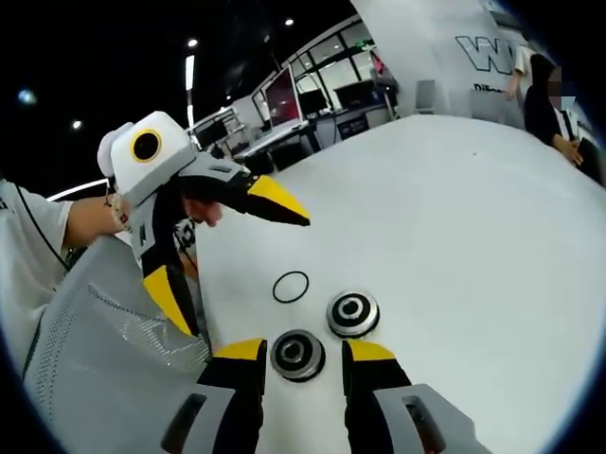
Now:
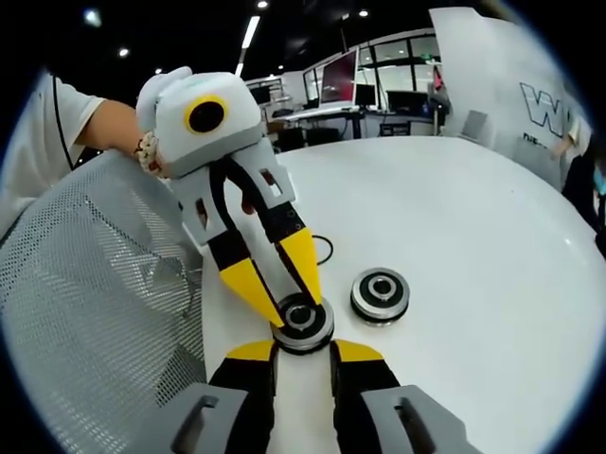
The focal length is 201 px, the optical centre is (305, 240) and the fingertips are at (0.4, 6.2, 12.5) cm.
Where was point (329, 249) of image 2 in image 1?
[305, 281]
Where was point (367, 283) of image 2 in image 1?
[337, 308]
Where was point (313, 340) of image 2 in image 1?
[308, 368]
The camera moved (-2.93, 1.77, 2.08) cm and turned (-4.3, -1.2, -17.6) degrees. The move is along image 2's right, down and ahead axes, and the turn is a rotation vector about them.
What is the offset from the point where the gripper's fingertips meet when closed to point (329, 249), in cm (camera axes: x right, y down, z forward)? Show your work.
In image 1: (305, 281)
Lens distortion: small
Without the rotation = (305, 281) rotated by (4.3, 1.2, 17.6) degrees = (299, 264)
Disparity in x = 299 - 329 = -30 px
Pixels from centre = 299 - 305 = -6 px
Depth = (focal length * move right - pixels from centre * move ahead) / disparity = (201 * (-2.93) - (-6) * 2.08) / (-30) = (-588.93 - (-12.48)) / (-30) = -576.45 / (-30) = 19.2 cm
Right of the camera = (x - centre x) * depth / focal length = (329 - 305) * 19.2 / 201 = 2.3 cm
Down from the camera = (y - centre y) * depth / focal length = (249 - 240) * 19.2 / 201 = 0.9 cm
Offset = (right, down, depth) - fingertips = (2.3, 0.9, 19.2) - (0.4, 6.2, 12.5) = (1.9, -5.3, 6.7) cm
Between the fingers? no
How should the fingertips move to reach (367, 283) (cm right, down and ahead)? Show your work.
In image 1: (337, 308)
Lens distortion: small
Without the rotation = (337, 308) rotated by (4.3, 1.2, 17.6) degrees = (321, 299)
Disparity in x = 321 - 367 = -46 px
Pixels from centre = 321 - 305 = 16 px
Depth = (focal length * move right - pixels from centre * move ahead) / disparity = (201 * (-2.93) - 16 * 2.08) / (-46) = (-588.93 - 33.28) / (-46) = -622.21 / (-46) = 13.5 cm
Right of the camera: about 4.4 cm
Down from the camera: about 3.0 cm
Offset = (right, down, depth) - fingertips = (4.4, 3.0, 13.5) - (0.4, 6.2, 12.5) = (4.0, -3.2, 1.0) cm
Between the fingers? no
